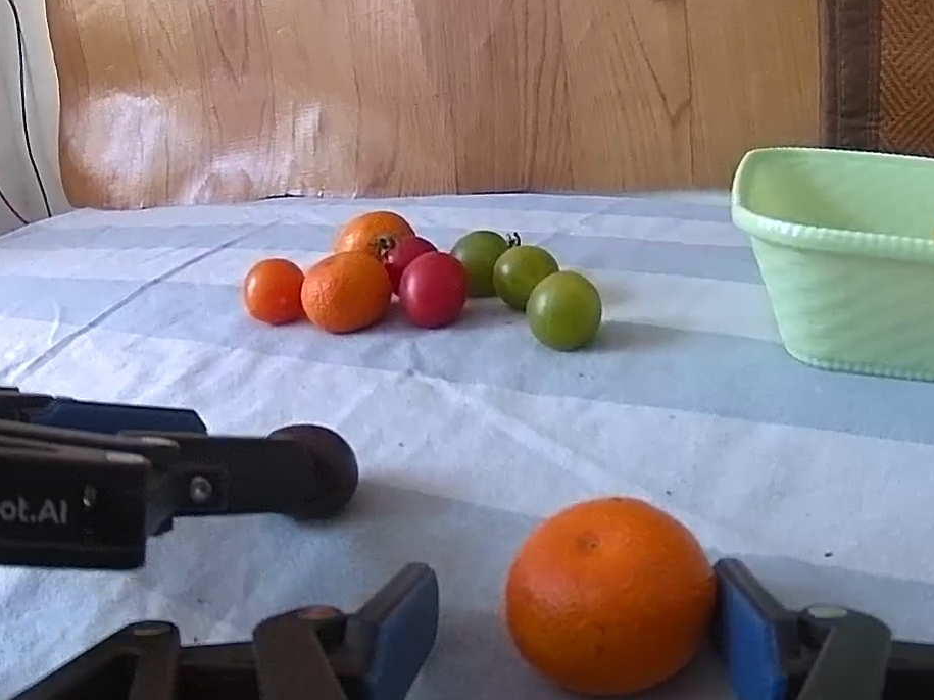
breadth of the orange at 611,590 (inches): 1.5
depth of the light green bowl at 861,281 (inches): 8.9
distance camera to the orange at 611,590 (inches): 5.2
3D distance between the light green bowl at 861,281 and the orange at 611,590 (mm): 145
